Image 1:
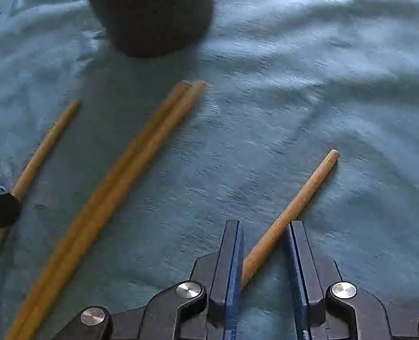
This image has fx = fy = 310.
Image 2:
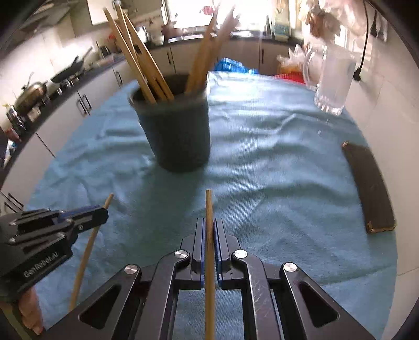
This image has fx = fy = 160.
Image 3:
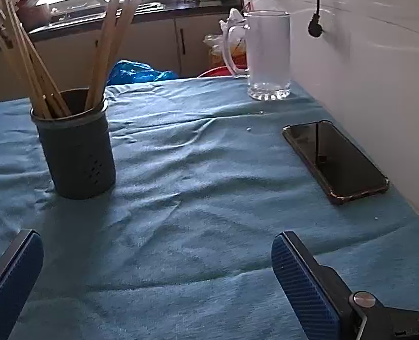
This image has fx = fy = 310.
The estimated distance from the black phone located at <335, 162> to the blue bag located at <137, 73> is 74.4 centimetres.
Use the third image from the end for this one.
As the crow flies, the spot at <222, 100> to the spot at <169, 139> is 3.3 centimetres.
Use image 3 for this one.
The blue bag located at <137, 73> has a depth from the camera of 92.5 centimetres.
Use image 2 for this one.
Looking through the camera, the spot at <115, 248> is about 14.6 centimetres away.
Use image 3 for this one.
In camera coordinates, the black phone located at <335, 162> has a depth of 35.2 centimetres.
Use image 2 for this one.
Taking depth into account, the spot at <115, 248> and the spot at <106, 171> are 12.4 centimetres apart.
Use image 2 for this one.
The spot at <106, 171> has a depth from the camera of 21.3 centimetres.
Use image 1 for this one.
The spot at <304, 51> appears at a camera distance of 15.8 centimetres.
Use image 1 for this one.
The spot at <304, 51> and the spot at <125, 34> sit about 10.3 centimetres from each other.
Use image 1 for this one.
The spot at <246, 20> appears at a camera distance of 17.6 centimetres.
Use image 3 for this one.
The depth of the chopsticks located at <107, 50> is 28.0 centimetres.
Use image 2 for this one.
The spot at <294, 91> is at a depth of 31.8 centimetres.
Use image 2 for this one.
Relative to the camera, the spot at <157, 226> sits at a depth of 16.0 centimetres.
